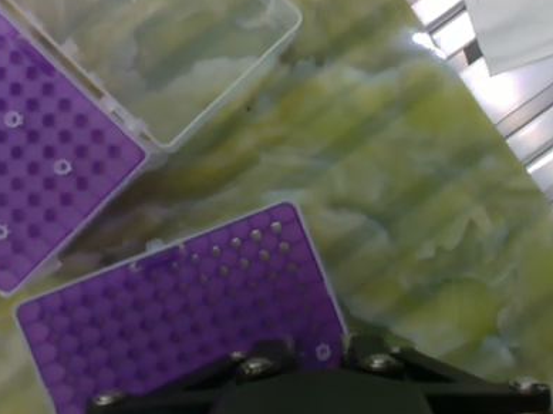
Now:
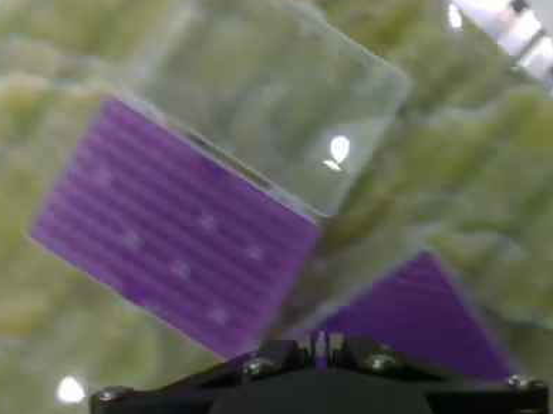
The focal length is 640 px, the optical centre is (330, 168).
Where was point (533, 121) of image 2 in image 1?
[432, 100]
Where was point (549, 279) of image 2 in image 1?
[413, 281]
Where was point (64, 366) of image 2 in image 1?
out of view
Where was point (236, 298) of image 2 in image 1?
[29, 218]
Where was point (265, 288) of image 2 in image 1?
[66, 213]
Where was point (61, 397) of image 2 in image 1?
out of view
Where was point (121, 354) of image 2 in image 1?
out of view
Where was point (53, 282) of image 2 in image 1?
out of view
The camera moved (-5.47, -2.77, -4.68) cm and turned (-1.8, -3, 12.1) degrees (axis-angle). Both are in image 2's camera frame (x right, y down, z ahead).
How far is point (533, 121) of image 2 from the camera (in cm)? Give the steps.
Same point in image 1: (432, 100)
Lens distortion: small
Without the rotation = (432, 100) rotated by (1.8, 3, -12.1) degrees = (448, 55)
Parallax in x = 448 - 533 = -85 px
Pixels from centre = 448 - 330 = 118 px
Depth = (focal length * move right - pixels from centre * move ahead) / parallax = (640 * (-5.47) - 118 * (-4.68)) / (-85) = (-3500.8 - (-552.24)) / (-85) = -2948.56 / (-85) = 34.7 cm
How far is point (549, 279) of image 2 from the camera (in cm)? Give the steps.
Same point in image 1: (413, 281)
Lens distortion: small
Without the rotation = (413, 281) rotated by (1.8, 3, -12.1) degrees = (467, 238)
Parallax in x = 467 - 549 = -82 px
Pixels from centre = 467 - 330 = 137 px
Depth = (focal length * move right - pixels from centre * move ahead) / parallax = (640 * (-5.47) - 137 * (-4.68)) / (-82) = (-3500.8 - (-641.16)) / (-82) = -2859.64 / (-82) = 34.9 cm
